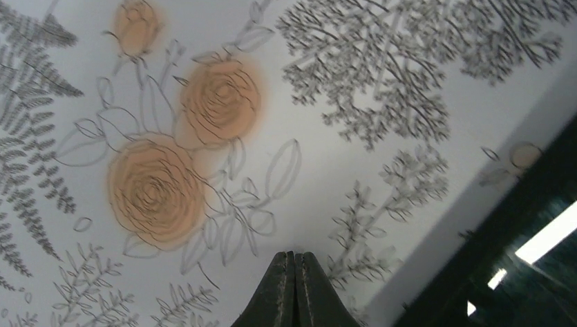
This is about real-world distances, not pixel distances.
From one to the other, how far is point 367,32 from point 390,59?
1.0 cm

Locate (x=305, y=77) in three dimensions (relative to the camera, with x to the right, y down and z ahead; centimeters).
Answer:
(0.5, -2.6, 9.1)

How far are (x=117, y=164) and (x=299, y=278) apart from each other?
0.255 feet

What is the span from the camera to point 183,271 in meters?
0.108

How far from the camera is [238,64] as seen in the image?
9.5 cm

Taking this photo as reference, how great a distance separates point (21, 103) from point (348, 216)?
0.431ft

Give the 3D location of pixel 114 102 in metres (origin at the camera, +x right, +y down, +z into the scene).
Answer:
(-0.063, -0.022, 0.107)

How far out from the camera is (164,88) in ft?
0.333

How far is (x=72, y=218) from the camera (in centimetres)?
11.7

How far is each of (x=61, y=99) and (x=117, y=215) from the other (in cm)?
4.8

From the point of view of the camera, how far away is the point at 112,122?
0.353ft

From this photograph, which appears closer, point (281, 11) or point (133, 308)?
point (281, 11)

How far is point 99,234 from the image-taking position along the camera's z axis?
0.115 metres

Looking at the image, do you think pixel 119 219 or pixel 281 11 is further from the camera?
pixel 119 219

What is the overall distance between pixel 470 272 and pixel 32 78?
166mm

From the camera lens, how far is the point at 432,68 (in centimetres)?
8.3

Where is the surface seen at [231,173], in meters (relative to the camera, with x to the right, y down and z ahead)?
(-0.019, 0.003, 0.100)

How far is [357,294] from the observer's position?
95 millimetres

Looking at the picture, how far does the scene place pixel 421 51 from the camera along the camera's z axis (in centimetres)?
8.3

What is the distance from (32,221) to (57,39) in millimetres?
73

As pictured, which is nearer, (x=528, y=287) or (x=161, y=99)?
(x=528, y=287)
